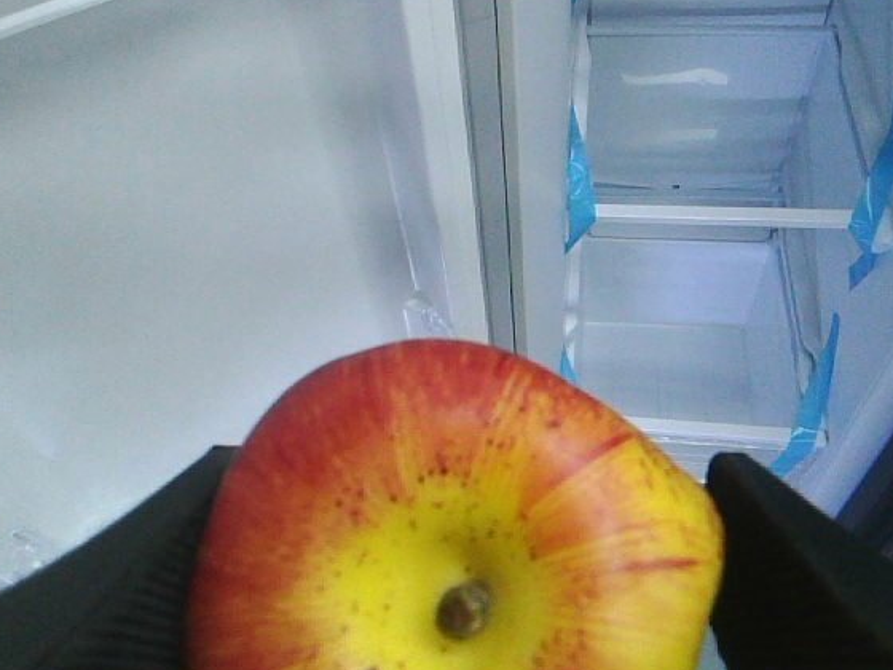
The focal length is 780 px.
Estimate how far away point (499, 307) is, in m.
0.593
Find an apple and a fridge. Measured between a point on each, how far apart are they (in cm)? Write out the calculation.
Apple: pixel (444, 535), depth ≈ 8.9 cm
Fridge: pixel (692, 179), depth ≈ 116.5 cm
Difference in the image plane ≈ 38.3 cm
Depth difference = 116.5 - 8.9 = 107.6 cm
Distance = √(difference in the image plane² + depth difference²) = √(38.3² + 107.6²) = 114.2 cm
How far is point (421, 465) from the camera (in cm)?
9.1
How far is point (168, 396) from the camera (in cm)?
45.2
